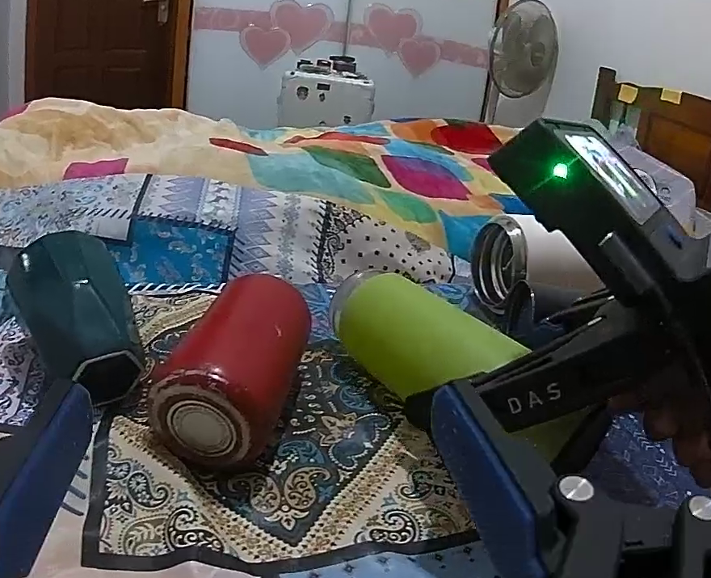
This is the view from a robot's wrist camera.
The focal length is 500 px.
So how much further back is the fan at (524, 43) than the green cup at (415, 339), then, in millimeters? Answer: 1453
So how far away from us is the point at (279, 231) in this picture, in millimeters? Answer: 583
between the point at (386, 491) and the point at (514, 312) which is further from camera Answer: point at (514, 312)
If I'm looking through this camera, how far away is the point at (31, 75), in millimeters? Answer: 2134
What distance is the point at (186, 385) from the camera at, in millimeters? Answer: 194
